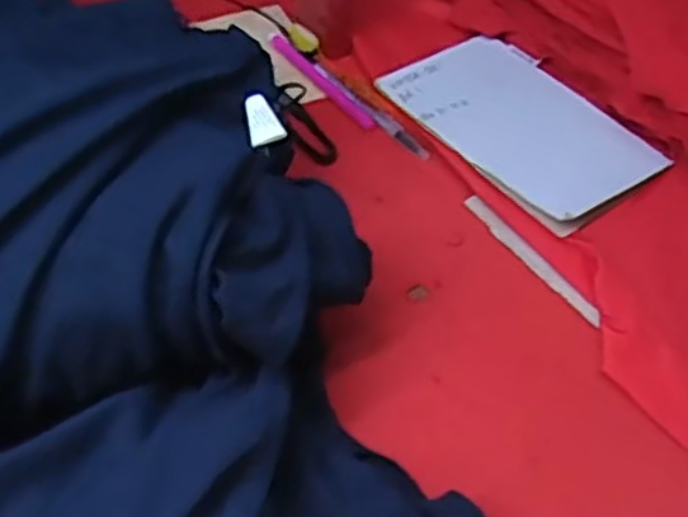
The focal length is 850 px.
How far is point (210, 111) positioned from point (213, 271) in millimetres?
100

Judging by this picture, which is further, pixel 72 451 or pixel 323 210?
pixel 323 210

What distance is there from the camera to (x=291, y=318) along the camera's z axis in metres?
0.424

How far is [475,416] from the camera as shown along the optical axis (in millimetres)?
491

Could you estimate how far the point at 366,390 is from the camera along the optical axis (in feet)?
1.656

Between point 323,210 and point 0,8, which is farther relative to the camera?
point 0,8

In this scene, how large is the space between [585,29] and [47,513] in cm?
49.9

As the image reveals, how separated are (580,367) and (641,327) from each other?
0.048 metres

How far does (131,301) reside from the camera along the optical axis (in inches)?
16.32

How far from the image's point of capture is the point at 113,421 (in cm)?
43.3

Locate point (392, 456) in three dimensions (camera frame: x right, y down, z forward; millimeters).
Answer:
(29, 110, 481)

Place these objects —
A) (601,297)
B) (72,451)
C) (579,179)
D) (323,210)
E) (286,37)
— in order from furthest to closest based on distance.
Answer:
(286,37) > (579,179) > (601,297) > (323,210) > (72,451)

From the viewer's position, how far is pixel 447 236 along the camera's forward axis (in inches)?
22.69

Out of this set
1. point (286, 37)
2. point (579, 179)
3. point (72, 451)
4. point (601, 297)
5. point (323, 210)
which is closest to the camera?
point (72, 451)

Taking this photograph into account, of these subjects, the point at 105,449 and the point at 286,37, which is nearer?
the point at 105,449

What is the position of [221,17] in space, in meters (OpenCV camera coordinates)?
(-0.099, -0.201, 0.723)

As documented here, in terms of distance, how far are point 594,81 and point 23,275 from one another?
44.6cm

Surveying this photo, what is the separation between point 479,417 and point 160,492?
18.4 cm

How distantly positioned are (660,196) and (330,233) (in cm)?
25.2

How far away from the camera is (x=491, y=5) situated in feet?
2.355

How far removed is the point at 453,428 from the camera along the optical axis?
0.488 meters

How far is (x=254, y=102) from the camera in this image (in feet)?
1.602

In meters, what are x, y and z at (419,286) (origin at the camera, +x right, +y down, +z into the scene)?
(0.050, 0.018, 0.550)
